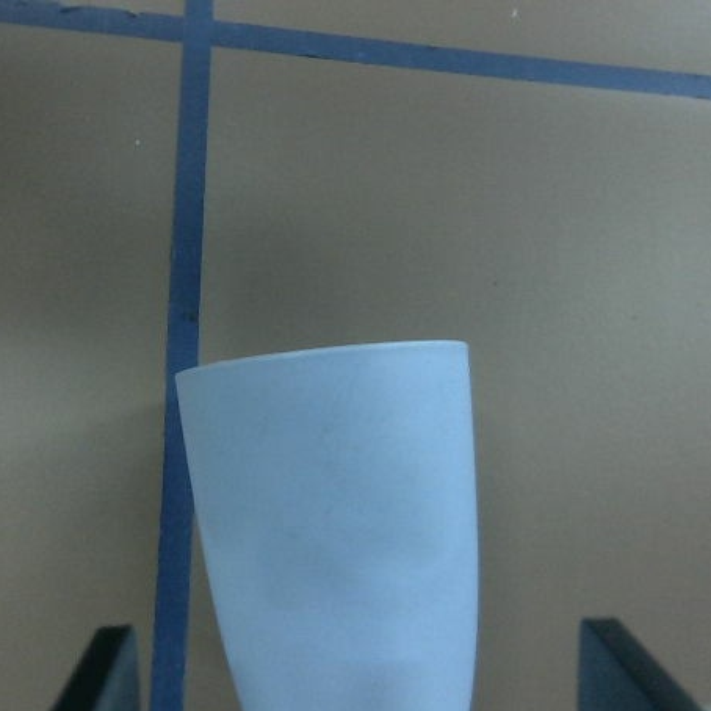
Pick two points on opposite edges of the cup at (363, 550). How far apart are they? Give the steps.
Real size: about 7.3 cm
Endpoints: (205, 562), (479, 543)
Size in the image = sqrt((479 - 205)^2 + (562 - 543)^2) = 275 px
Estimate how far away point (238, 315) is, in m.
0.241
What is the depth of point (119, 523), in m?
0.226
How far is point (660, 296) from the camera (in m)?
0.264
